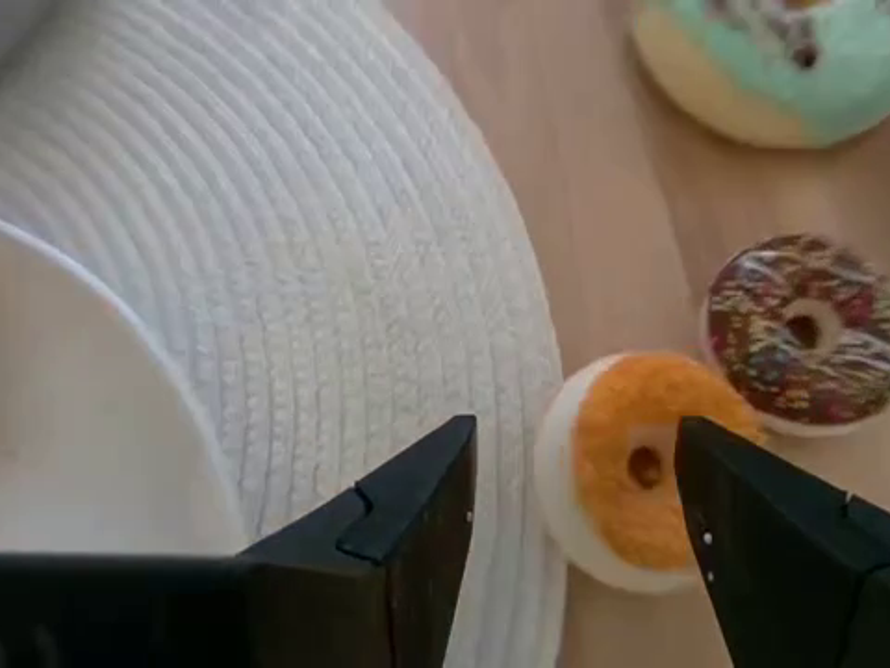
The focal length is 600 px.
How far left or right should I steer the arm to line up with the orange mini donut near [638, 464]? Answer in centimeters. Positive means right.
1.5
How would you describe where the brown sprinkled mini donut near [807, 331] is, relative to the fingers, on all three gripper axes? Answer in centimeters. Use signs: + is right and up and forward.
5.7, 1.1, 3.1
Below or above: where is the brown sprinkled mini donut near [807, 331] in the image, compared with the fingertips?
above
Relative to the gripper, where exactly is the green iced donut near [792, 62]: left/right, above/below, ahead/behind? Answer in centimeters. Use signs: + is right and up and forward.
5.6, 6.9, 5.8
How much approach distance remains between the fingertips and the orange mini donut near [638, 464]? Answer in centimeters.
0.6
